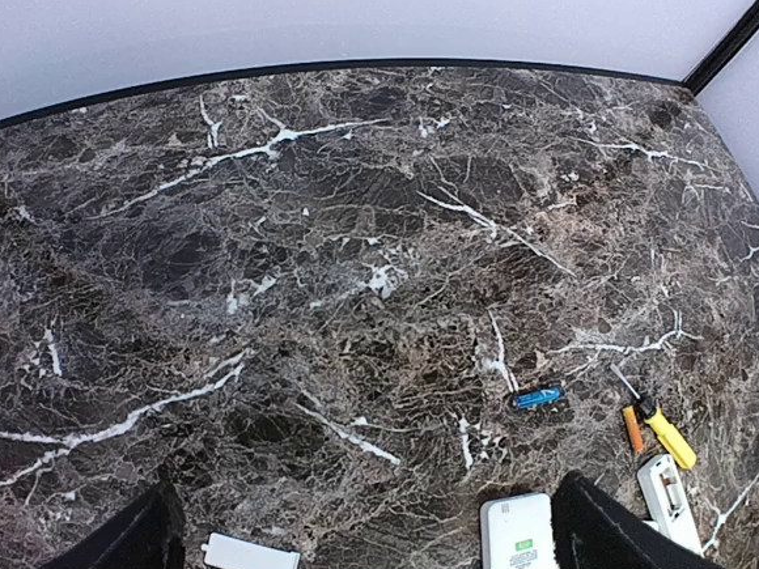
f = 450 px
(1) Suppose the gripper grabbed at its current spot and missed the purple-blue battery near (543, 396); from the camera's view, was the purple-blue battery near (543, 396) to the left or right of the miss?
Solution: right
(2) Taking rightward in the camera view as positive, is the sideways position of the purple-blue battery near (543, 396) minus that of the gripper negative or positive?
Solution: positive
